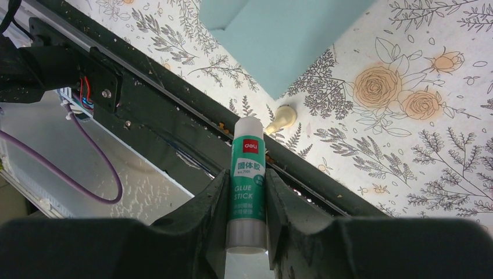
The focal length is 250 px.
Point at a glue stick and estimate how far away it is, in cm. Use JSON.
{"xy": [247, 231], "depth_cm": 11.3}
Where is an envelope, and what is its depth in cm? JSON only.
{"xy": [276, 33], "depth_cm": 25.6}
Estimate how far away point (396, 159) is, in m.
0.252
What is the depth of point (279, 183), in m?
0.114
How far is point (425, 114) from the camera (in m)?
0.227
